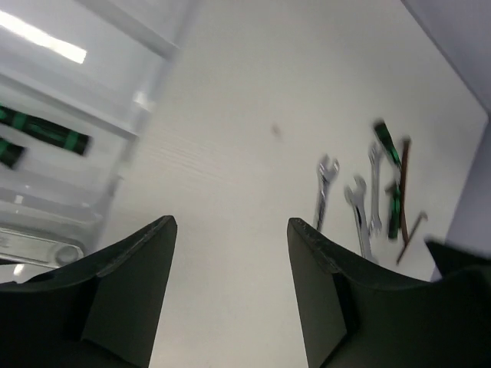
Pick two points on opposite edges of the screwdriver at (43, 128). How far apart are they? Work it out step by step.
Real span ~ 1.5 cm
Edge pixels: (39, 139), (46, 120)
Apparent span = sqrt((46 - 39)**2 + (139 - 120)**2) = 20 px
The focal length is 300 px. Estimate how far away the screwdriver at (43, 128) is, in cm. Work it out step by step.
Depth = focal length * real span / apparent span = 300 * 1.5 / 20 = 22.5 cm
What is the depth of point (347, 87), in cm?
41.3
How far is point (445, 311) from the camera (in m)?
0.042
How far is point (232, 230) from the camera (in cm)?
36.0
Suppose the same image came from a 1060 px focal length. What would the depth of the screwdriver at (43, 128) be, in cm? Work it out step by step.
Depth = focal length * real span / apparent span = 1060 * 1.5 / 20 = 79.5 cm
